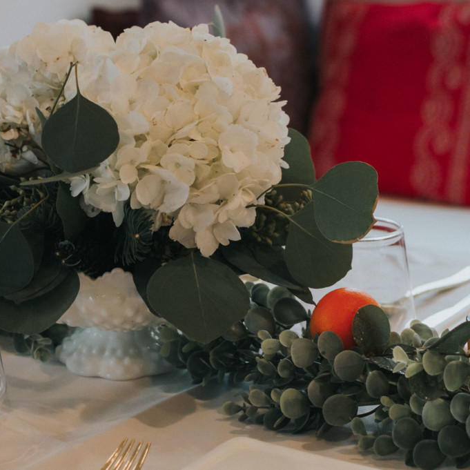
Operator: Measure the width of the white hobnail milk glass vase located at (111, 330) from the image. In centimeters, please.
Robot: 8.1
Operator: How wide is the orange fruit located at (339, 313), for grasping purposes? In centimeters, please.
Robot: 4.8
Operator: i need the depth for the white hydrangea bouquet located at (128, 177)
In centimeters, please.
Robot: 68.1
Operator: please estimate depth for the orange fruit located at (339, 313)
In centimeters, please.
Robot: 71.6
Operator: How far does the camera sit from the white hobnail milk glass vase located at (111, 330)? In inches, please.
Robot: 30.4
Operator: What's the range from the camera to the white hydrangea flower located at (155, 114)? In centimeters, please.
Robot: 68.6
